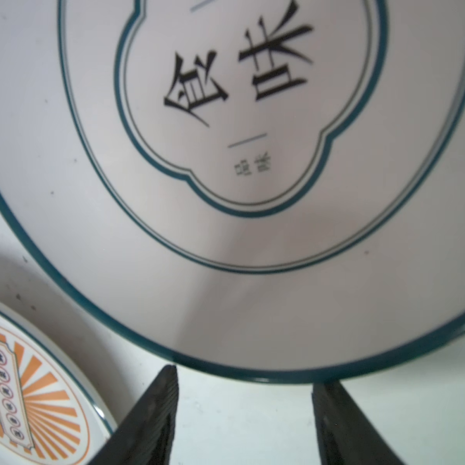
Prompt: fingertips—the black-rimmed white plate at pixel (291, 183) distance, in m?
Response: 0.067 metres

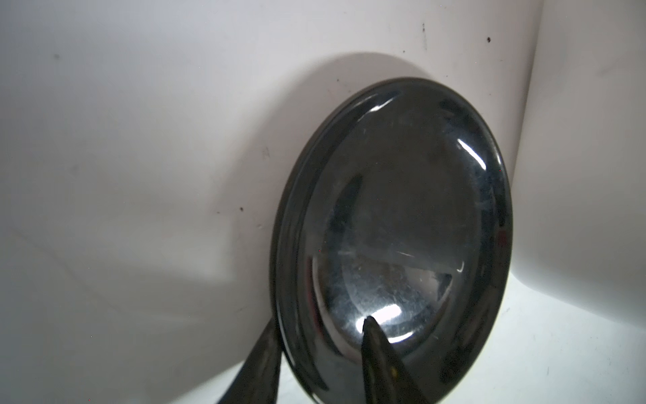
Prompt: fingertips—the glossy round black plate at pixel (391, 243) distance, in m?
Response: 0.048 metres

